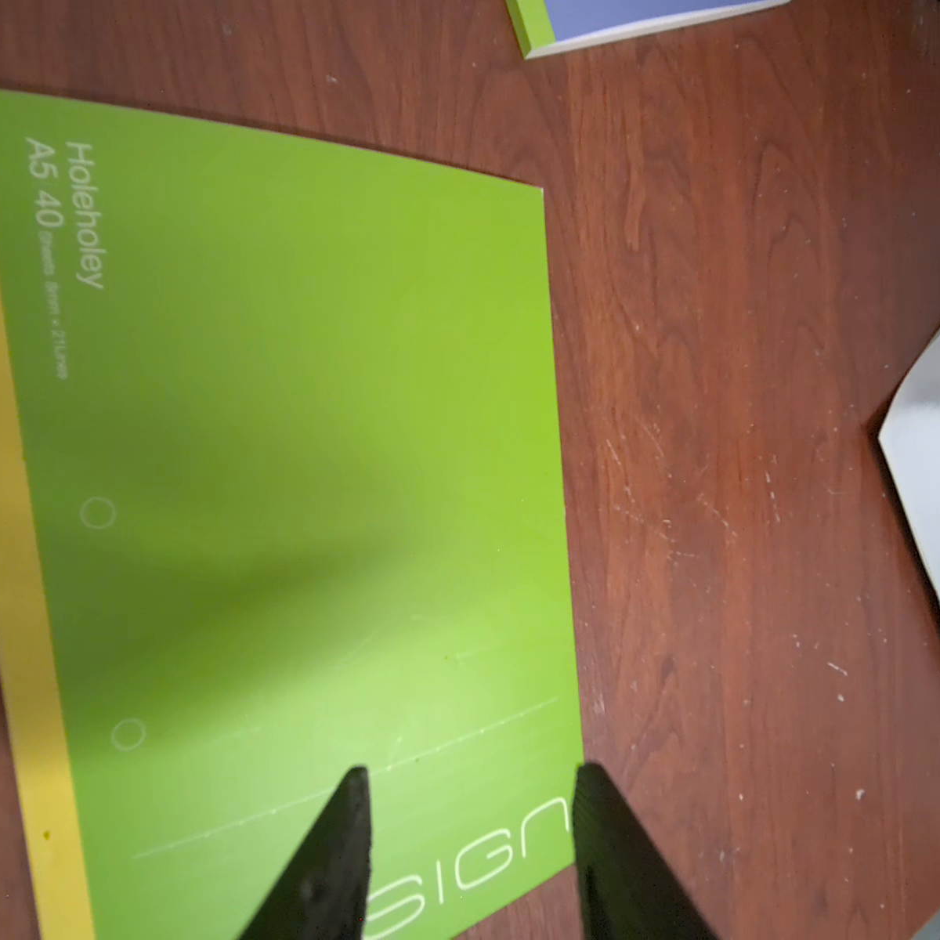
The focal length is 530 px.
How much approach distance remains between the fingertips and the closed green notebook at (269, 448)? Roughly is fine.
approx. 6 cm

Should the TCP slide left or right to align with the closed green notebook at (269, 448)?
left

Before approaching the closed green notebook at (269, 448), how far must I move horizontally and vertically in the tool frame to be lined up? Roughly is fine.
5 cm left, then 3 cm up

